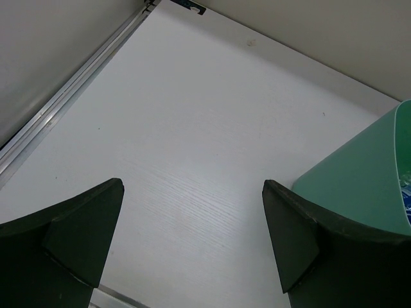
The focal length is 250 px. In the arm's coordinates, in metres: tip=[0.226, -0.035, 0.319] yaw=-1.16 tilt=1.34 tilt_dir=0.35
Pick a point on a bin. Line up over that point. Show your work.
Bin: pixel (359, 186)
Going straight down, the gripper lands at: (154, 243)
Offset right in the picture ~ 0.229 m
Offset up in the picture ~ 0.051 m
Picture right, in the arm's axes = (cos(yaw), sin(yaw)) = (cos(-1.16), sin(-1.16)) = (0.399, -0.917)
Picture up, in the arm's axes = (-sin(yaw), cos(yaw)) = (0.917, 0.399)
Move = offset right * picture right + offset up * picture up = 0.229 * (0.399, -0.917) + 0.051 * (0.917, 0.399) = (0.138, -0.190) m
Target = tip + move = (0.226, -0.035) + (0.138, -0.190) = (0.364, -0.225) m
Length of the move = sqrt(0.138**2 + (-0.190)**2) = 0.235 m
Lined up already (within 0.02 m)? 0.235 >= 0.02, so no
